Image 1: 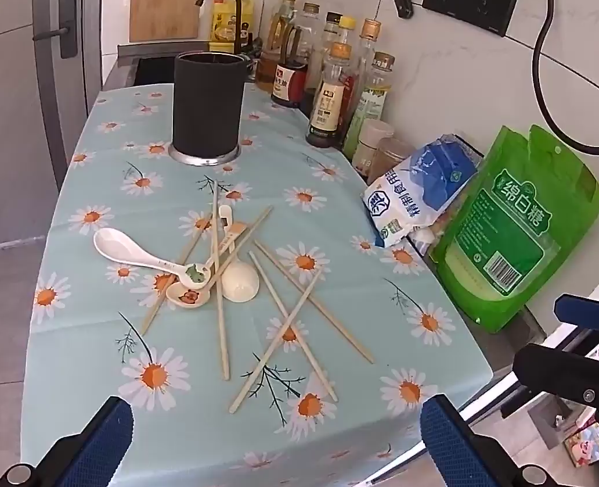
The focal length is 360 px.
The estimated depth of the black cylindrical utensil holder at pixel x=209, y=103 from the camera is 0.48 m.
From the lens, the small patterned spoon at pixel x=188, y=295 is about 0.34 m away.
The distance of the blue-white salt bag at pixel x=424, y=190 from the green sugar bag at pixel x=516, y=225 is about 0.14 m.
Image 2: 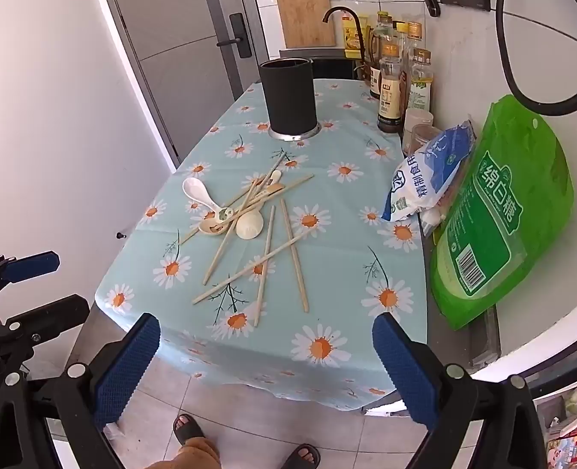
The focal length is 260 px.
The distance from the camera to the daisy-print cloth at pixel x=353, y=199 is 0.40 m.
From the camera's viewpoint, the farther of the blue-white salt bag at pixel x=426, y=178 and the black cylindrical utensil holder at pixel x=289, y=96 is the black cylindrical utensil holder.
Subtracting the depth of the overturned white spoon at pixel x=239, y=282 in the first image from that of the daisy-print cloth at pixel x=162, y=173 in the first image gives 0.15 m.
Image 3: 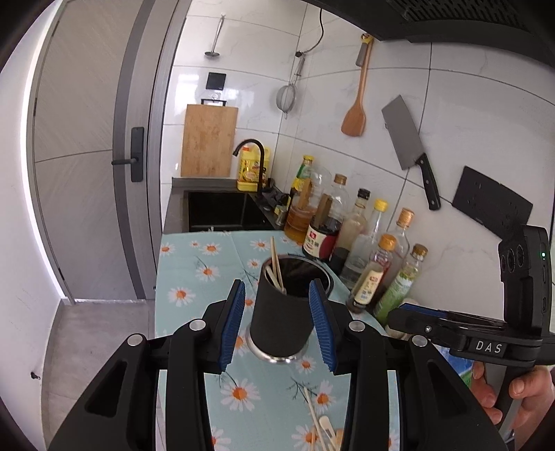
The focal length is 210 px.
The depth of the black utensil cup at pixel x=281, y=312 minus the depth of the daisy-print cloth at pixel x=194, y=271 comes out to -0.22 m.
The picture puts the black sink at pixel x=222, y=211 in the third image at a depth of 1.07 m.
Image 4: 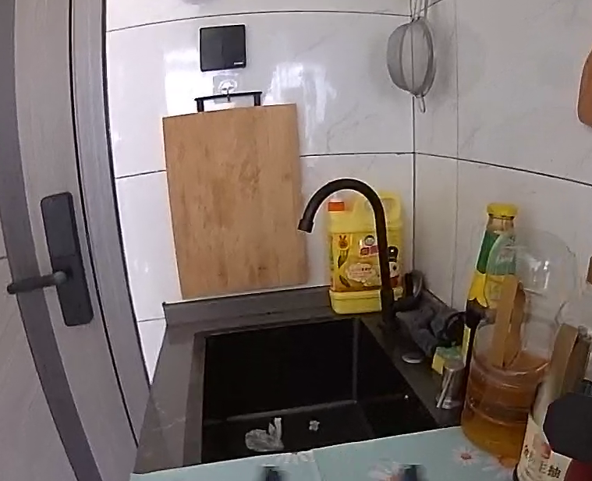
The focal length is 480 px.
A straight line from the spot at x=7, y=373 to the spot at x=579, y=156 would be 1.17 m long.
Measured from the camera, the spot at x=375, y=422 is 0.83 m away.
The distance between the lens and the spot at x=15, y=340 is 0.95 m.
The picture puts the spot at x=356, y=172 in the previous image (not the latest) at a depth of 0.59 m.
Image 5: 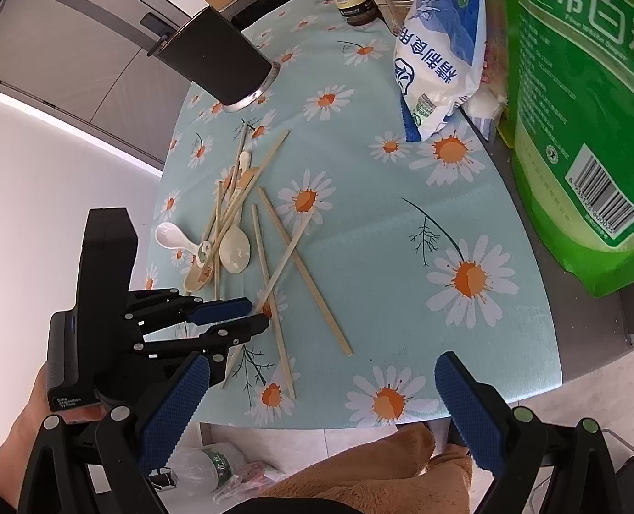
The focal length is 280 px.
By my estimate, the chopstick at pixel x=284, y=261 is 0.24 m from the camera.
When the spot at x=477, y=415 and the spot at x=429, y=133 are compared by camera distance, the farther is the spot at x=429, y=133.
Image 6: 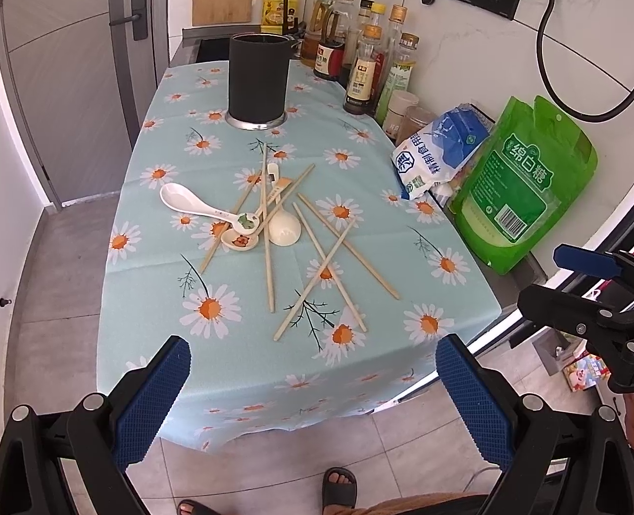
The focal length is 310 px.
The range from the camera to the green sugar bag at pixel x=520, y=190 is 0.32 m.
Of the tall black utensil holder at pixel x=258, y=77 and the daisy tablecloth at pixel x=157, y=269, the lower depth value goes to the daisy tablecloth.
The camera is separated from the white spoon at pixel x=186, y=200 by 0.36 m.
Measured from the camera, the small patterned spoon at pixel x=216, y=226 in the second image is 0.38 m away.
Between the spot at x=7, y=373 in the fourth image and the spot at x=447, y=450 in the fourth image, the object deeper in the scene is the spot at x=7, y=373 in the fourth image.
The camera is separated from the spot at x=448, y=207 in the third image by 0.34 m.
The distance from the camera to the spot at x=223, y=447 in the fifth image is 1.18 m.
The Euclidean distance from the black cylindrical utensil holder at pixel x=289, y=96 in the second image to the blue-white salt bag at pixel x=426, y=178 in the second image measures 0.30 m.
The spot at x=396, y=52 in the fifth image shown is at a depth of 0.20 m.
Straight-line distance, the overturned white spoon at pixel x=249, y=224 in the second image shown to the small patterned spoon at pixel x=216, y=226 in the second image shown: 0.05 m.
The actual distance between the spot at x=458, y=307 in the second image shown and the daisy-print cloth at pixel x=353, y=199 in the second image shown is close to 0.23 m.
